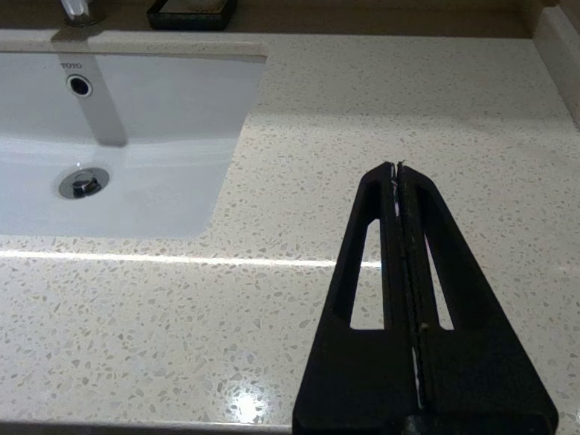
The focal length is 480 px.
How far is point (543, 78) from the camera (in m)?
0.475
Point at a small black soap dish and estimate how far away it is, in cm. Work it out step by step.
Pixel: (195, 9)
Edge pixels: (149, 9), (235, 9)
Size in the image = 235 - 149 = 86 px
Real size: about 10.0 cm
Distance = focal length * real size / size in the image = 480 * 10.0 / 86 = 55.8 cm
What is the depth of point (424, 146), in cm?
39.5
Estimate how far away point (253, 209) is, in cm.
34.2
